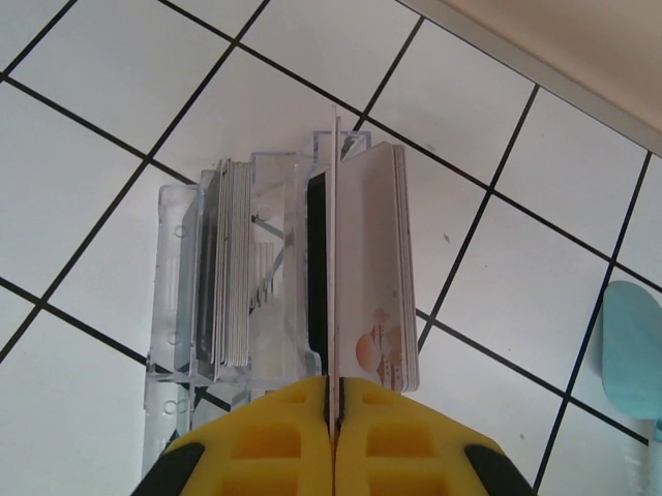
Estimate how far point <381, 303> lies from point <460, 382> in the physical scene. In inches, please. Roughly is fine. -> Just about 6 inches.
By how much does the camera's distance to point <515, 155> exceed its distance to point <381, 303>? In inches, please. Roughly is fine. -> Roughly 6 inches farther from the camera.
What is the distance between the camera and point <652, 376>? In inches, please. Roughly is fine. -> 10 inches.
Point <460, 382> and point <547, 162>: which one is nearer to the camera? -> Point <460, 382> is in front.
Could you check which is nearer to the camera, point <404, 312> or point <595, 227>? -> Pretty sure it's point <404, 312>.
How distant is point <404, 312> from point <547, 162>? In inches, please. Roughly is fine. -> My estimate is 9 inches.
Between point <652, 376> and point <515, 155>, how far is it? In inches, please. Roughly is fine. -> About 6 inches, straight-line.
